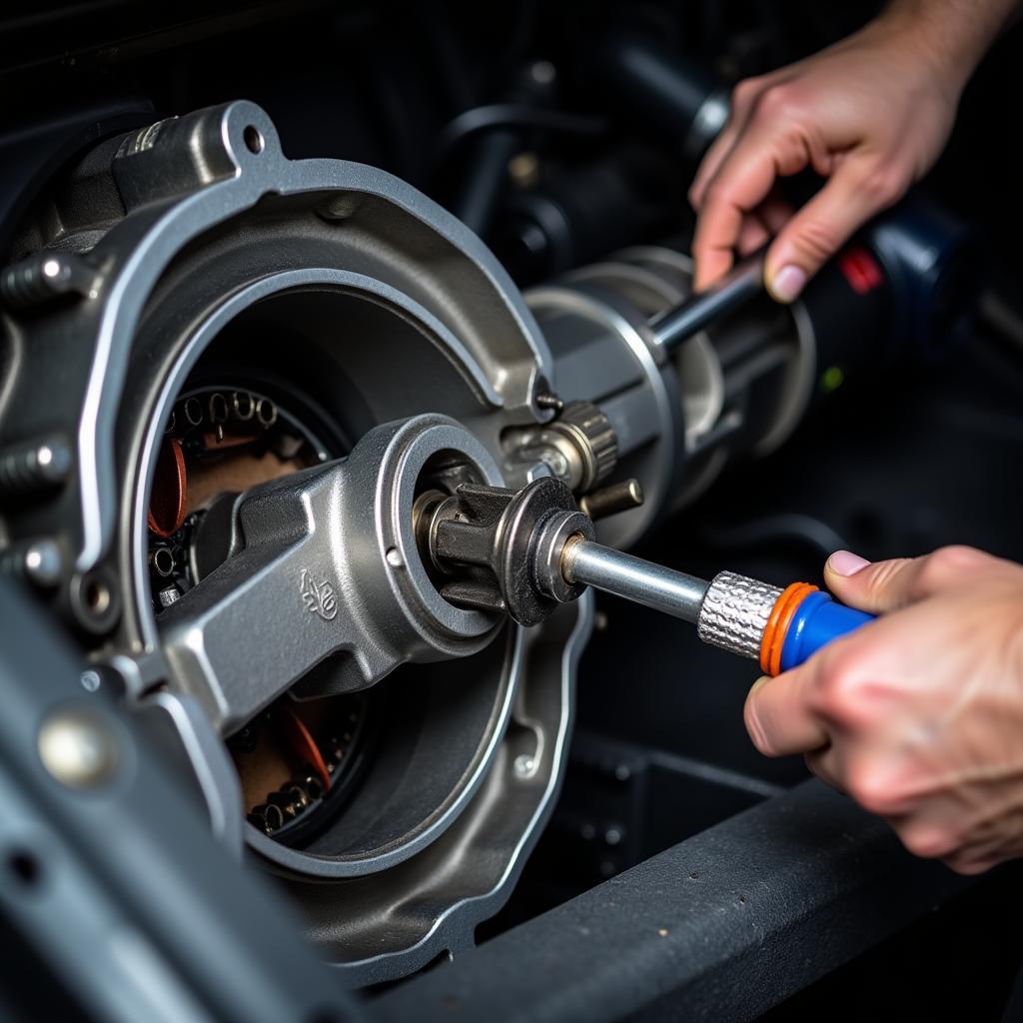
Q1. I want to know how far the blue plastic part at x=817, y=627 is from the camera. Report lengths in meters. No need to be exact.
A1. 0.73 m

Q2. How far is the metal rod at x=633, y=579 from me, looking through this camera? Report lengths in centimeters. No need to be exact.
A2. 77 cm

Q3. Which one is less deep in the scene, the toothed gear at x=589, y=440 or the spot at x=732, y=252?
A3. the toothed gear at x=589, y=440

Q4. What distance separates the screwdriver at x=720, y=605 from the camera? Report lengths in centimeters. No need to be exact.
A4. 75 cm

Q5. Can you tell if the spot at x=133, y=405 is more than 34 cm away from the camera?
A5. yes

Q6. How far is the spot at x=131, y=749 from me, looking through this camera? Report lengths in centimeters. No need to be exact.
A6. 60 cm

